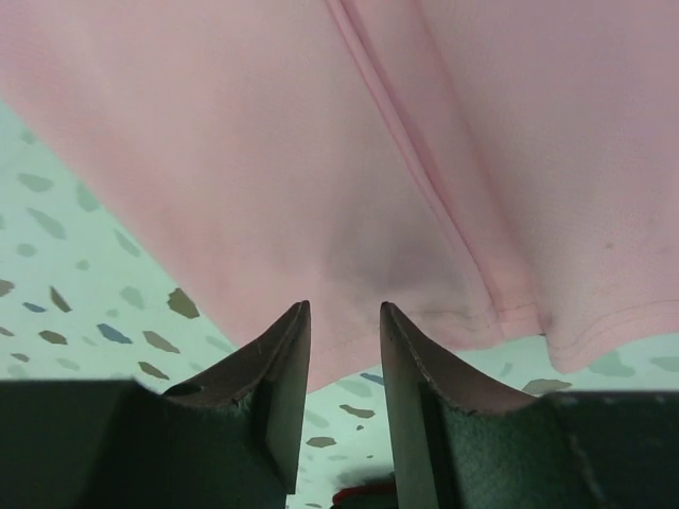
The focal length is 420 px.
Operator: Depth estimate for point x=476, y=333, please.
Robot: 16.3 cm
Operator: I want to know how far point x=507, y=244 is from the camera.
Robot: 14.6 cm
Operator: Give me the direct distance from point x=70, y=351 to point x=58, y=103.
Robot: 15.8 cm
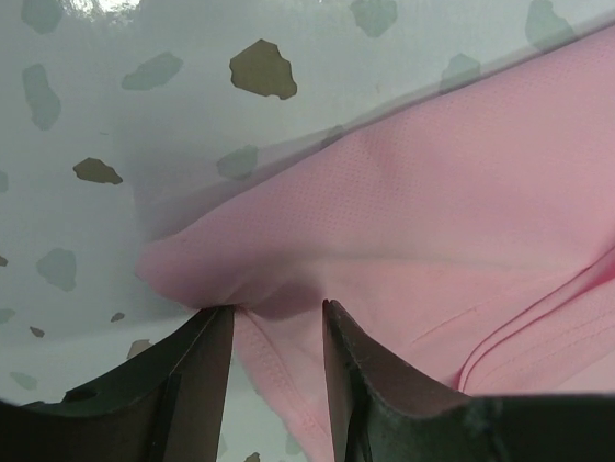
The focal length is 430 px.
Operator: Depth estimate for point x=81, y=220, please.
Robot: 12.8 cm
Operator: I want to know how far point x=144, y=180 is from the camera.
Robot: 12.6 cm
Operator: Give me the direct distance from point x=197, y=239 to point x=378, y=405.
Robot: 8.3 cm
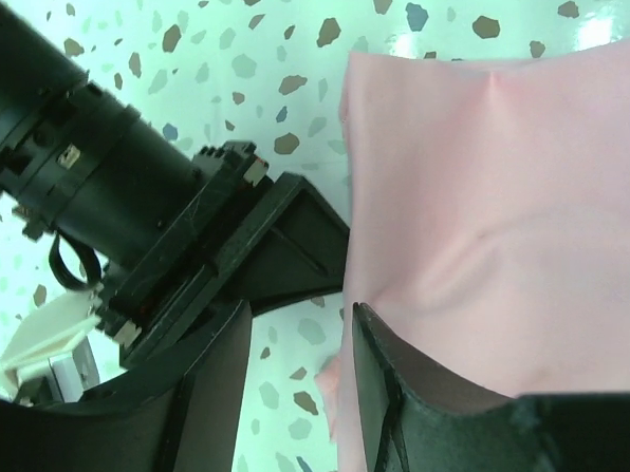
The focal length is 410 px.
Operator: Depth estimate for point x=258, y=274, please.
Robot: 17.8 cm
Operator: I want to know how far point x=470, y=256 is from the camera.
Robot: 21.8 cm
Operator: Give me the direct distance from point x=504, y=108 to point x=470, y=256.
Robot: 8.0 cm
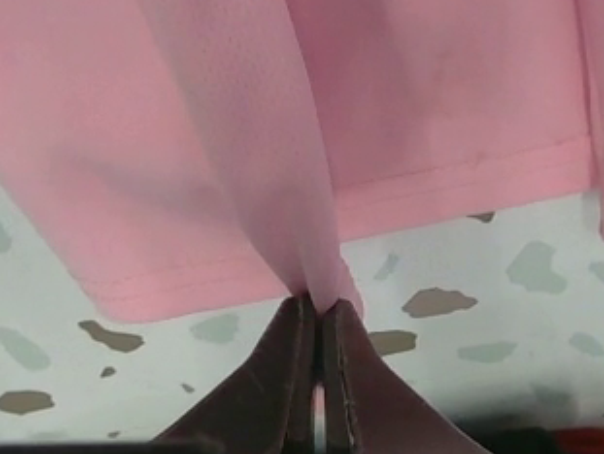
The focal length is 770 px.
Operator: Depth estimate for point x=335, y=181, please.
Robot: 18.6 cm
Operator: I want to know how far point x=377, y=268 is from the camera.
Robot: 21.2 cm
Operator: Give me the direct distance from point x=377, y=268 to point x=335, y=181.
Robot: 3.7 cm
